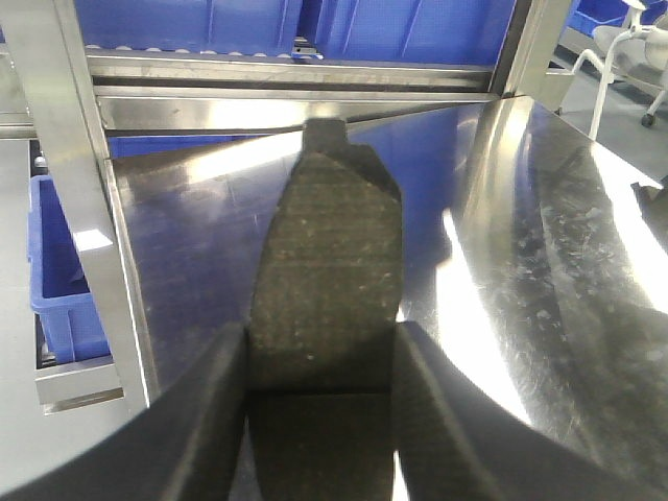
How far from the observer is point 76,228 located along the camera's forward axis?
61.2 centimetres

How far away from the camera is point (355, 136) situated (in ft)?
2.18

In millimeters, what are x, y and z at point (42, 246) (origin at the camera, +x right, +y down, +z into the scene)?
(-463, 31, 861)

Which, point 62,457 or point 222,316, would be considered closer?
point 222,316

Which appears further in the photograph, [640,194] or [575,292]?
[640,194]

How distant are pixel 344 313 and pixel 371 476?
3.9 centimetres

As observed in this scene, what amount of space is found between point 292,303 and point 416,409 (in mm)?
34

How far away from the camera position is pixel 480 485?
6.0 cm

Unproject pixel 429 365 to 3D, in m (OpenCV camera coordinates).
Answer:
(0.020, 0.025, 0.093)

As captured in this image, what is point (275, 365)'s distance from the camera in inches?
4.34

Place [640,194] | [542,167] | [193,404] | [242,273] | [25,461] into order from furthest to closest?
[25,461] → [542,167] → [640,194] → [242,273] → [193,404]

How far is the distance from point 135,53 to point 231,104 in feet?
0.39

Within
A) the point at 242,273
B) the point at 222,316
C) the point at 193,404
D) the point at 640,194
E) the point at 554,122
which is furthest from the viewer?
the point at 554,122

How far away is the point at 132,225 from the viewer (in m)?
0.50

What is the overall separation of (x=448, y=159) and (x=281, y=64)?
0.24 metres

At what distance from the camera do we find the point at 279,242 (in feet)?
0.36

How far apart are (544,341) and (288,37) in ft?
1.73

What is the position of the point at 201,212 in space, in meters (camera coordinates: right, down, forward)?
(-0.121, -0.016, 0.520)

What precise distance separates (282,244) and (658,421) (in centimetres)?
39.6

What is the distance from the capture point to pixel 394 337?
11.1 centimetres

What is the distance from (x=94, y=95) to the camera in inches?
20.86

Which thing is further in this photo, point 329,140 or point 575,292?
point 575,292

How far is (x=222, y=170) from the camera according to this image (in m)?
0.58
